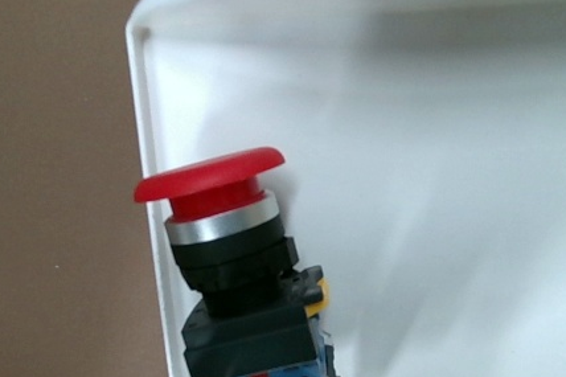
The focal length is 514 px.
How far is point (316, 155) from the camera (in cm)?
20.5
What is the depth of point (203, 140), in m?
0.188
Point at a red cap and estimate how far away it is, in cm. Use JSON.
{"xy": [210, 179], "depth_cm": 12.1}
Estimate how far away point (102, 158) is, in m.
0.308
